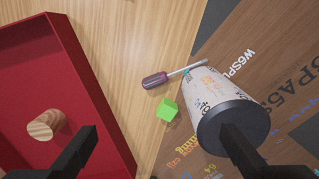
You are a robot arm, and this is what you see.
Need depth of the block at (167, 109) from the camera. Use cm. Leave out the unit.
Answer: 22.9
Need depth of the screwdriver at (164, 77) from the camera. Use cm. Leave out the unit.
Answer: 21.5
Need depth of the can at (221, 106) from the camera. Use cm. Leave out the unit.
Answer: 11.9
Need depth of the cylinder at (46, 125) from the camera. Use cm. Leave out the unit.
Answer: 22.7
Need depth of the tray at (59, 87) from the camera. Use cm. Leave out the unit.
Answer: 24.2
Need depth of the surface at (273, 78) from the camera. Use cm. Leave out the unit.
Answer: 23.3
